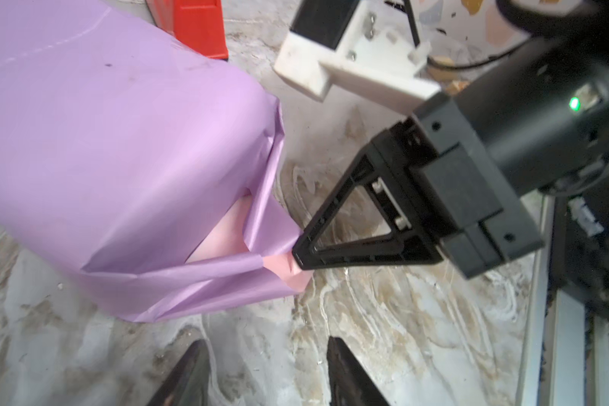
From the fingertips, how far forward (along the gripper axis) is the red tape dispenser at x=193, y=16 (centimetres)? 23.4
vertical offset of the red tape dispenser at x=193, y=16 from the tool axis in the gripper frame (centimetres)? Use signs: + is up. 13.3
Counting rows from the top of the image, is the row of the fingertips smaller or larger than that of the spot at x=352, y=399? smaller
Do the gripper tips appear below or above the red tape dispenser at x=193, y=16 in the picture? below
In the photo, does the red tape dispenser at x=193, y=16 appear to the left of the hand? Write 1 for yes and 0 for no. 1
